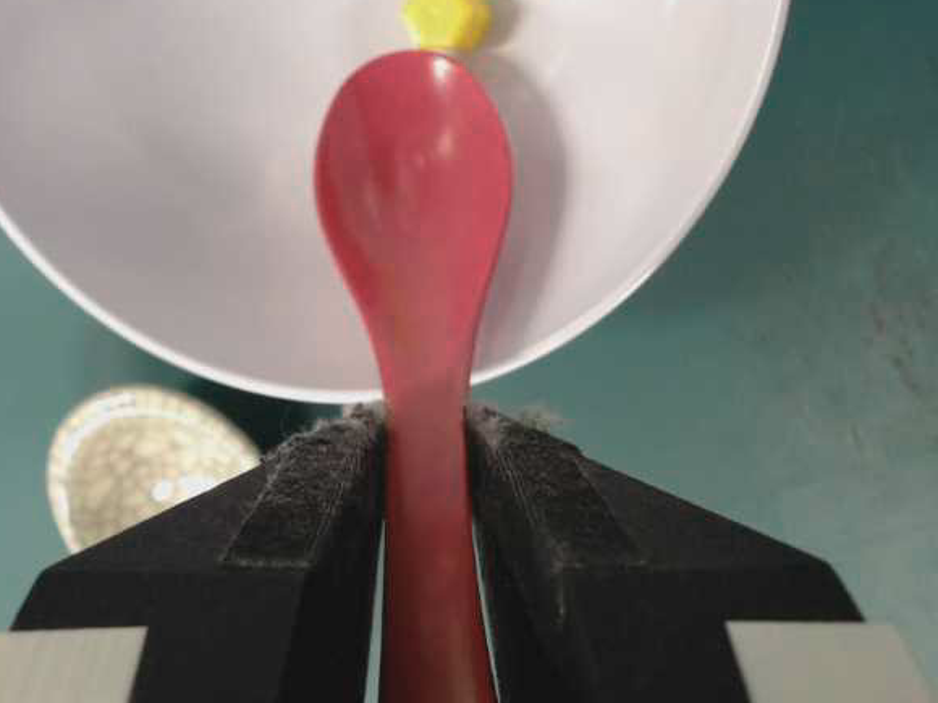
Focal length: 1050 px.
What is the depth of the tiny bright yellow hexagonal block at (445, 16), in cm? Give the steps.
True size ≈ 1.7 cm
Endpoints: (403, 16), (492, 16)
Size in pixels = 492 - 403 = 89 px
Distance = focal length · true size / size in pixels = 1050 · 1.7 / 89 = 20.1 cm
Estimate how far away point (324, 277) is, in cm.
20.6
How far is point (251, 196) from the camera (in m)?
0.213
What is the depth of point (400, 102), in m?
0.174
